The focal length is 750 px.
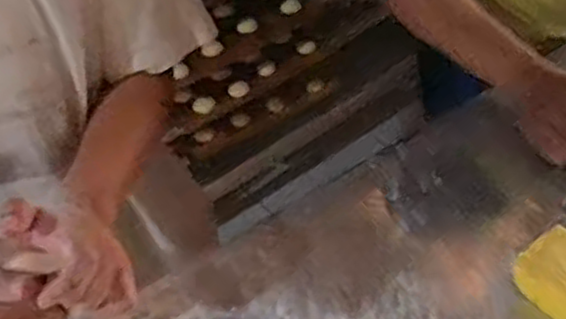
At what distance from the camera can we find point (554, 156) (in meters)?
0.808

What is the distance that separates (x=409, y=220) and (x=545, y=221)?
143mm

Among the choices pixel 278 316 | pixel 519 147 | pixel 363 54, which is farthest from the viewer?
pixel 363 54

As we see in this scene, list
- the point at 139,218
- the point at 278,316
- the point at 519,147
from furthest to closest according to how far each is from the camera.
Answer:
the point at 139,218 → the point at 519,147 → the point at 278,316

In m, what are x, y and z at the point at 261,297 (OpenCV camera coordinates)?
(-0.019, 0.136, 0.764)

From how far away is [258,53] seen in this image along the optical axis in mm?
1934

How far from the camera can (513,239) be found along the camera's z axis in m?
0.755

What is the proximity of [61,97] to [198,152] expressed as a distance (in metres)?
1.061

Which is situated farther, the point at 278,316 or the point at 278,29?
the point at 278,29

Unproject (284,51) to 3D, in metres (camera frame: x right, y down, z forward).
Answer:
(0.006, -0.276, 1.927)

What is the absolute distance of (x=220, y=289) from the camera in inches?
30.66

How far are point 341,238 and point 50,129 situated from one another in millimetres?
316

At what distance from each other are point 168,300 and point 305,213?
0.551 feet

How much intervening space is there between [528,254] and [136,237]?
1.529 ft

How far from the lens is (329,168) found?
1299mm

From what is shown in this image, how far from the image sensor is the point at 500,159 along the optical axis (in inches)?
32.49

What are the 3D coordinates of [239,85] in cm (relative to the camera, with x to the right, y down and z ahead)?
(-10.9, -19.2, 197.0)

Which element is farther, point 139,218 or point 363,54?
point 363,54

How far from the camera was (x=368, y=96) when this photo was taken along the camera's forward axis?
6.212 ft

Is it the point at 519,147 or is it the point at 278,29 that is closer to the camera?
the point at 519,147

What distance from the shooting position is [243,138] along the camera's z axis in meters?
1.893

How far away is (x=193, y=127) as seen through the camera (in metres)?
1.846

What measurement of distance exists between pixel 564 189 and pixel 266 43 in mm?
1240
